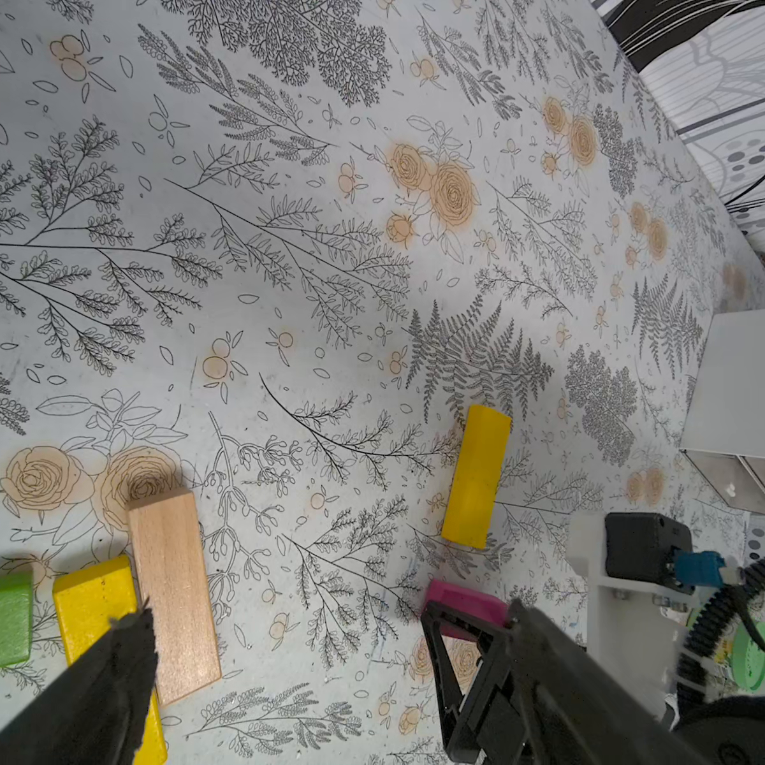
Actual length of the wood block seen at (165, 535), please. Report lengths in mm. Just the number. Answer: 93
Across, is the wood block seen at (165, 535) bigger than 12 millimetres? Write 1 for yes and 0 for no. Answer: 1
Need the closer of the wood block seen at (165, 535) and the yellow block seen at (488, 426) to the camera. Answer: wood block
Calculate the distance from the yellow block seen at (488, 426) to the wood block seen at (165, 535). Report lengths in mm. Just the number. Answer: 220
